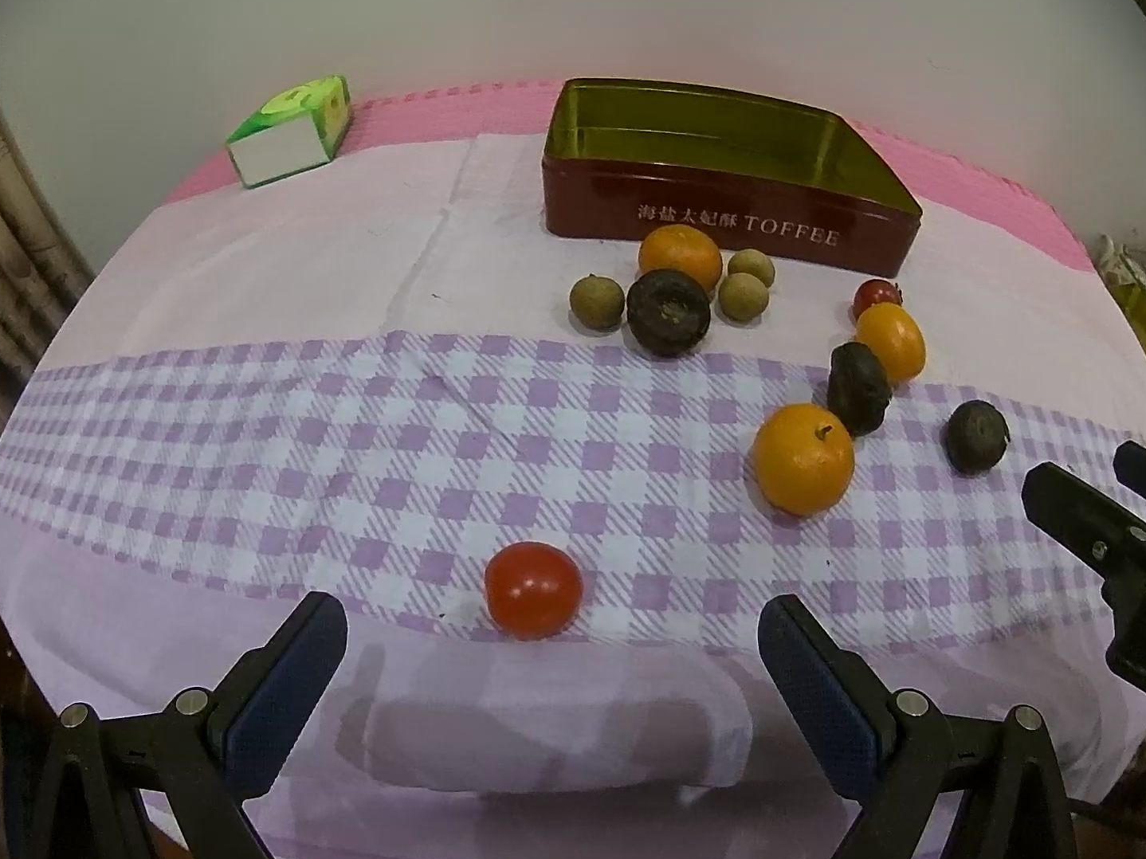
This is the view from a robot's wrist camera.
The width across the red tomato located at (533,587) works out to thirty-one millimetres.
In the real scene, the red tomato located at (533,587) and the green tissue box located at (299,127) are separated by four hundred thirty-nine millimetres, point to point.
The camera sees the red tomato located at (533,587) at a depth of one hundred forty-four millimetres.
